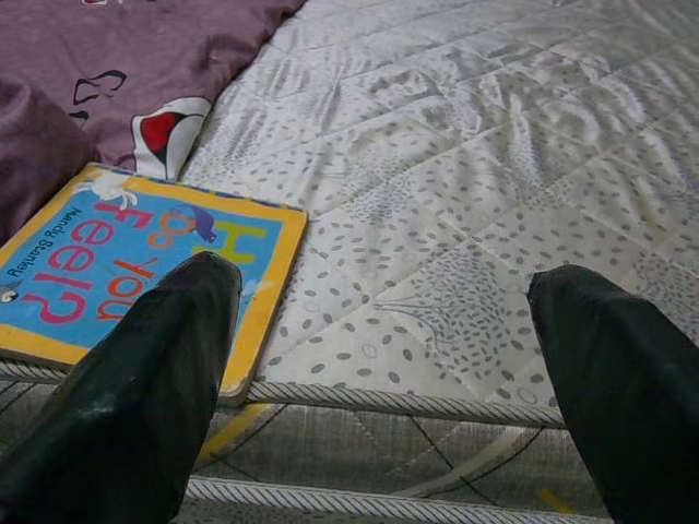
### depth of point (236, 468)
26.3cm.

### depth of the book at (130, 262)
29.5cm.

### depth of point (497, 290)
30.7cm.

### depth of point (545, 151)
42.8cm.

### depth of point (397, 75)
53.6cm.

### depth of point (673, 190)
38.9cm.

